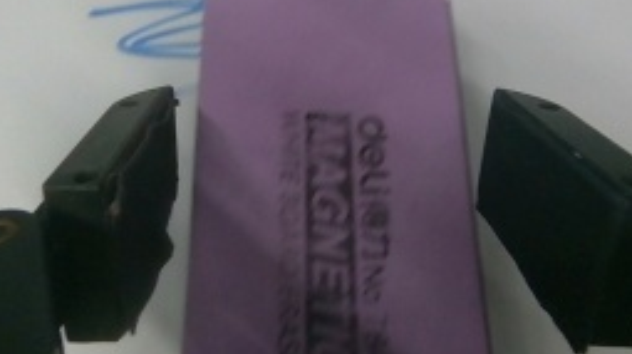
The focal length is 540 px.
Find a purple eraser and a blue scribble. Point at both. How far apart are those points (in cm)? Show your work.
Purple eraser: pixel (338, 305), depth ≈ 7.8 cm
Blue scribble: pixel (167, 38), depth ≈ 14.0 cm
Difference in the image plane ≈ 5.9 cm
Depth difference = 14.0 - 7.8 = 6.2 cm
Total distance = sqrt(difference in the image plane^2 + depth difference^2) = sqrt(5.9^2 + 6.2^2) = 8.6 cm
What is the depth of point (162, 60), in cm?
13.8
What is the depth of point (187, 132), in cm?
11.8
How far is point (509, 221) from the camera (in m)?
0.083
